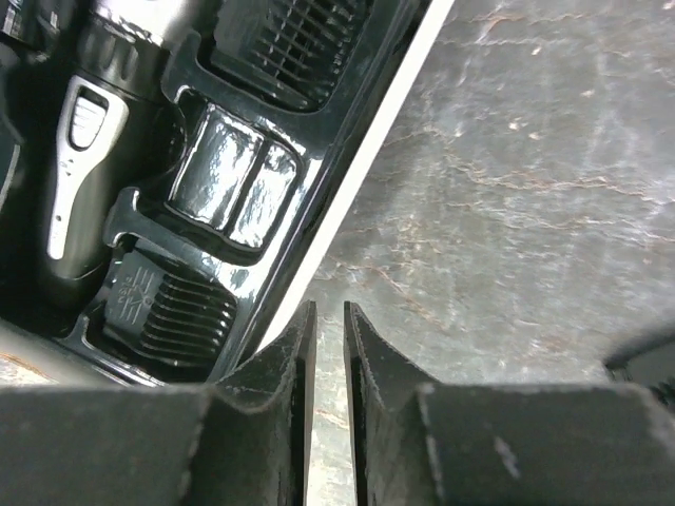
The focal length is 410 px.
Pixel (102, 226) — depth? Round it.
Approx. 0.17 m
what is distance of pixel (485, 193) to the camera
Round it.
Approx. 0.20 m
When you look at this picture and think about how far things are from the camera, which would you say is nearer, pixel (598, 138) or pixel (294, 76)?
Pixel (294, 76)
